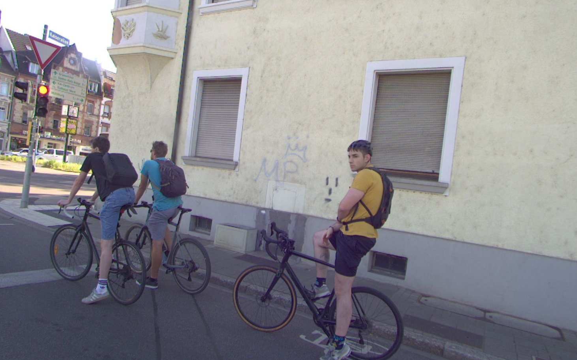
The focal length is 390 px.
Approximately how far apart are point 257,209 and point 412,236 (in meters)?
2.95

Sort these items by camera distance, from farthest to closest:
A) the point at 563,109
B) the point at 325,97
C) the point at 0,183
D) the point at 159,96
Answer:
the point at 0,183
the point at 159,96
the point at 325,97
the point at 563,109

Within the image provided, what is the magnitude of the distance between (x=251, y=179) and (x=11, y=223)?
17.0 ft

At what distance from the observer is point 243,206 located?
7.91 meters

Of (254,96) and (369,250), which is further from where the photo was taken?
(254,96)

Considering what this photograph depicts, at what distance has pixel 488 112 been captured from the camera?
6.08 metres

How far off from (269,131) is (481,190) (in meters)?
3.87

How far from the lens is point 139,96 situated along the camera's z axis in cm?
960

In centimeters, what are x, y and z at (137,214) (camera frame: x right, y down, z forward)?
(-171, 38, 432)

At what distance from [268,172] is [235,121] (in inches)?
56.7

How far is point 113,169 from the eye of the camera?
4.09m

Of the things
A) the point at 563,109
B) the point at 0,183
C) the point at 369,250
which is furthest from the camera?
the point at 0,183

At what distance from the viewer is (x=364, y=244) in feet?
11.5

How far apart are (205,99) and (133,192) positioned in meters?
4.87

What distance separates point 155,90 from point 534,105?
767 cm

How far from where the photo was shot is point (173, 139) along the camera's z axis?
9.01 m

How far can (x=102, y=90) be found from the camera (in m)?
64.5

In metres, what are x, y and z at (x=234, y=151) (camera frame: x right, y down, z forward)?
(-1.16, -0.59, 8.28)

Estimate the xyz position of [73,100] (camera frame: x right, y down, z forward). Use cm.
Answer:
(-600, -213, 1048)

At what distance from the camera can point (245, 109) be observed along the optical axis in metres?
8.09

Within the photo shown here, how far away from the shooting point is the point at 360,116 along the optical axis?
6.94 meters

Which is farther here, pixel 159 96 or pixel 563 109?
pixel 159 96
